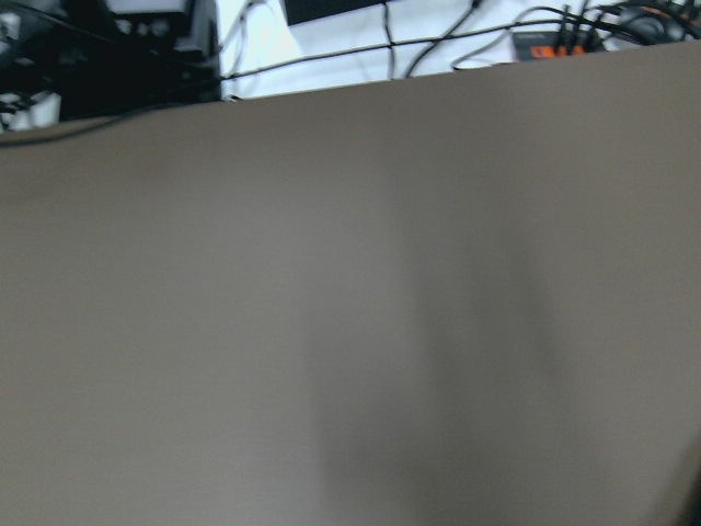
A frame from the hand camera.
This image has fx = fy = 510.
Input: Camera-to-point at (x=298, y=477) range? A rough figure will do.
Output: Approximately 36 centimetres
Input: Which one is closer to the lens, the point at (x=131, y=170) or the point at (x=144, y=399), in this image?
Output: The point at (x=144, y=399)
Input: depth of the point at (x=391, y=434)
A rough figure will do.
Output: Approximately 36 centimetres
Input: Please report the distance between the lens and the point at (x=320, y=450). A rough figure will do.
Output: Approximately 36 centimetres
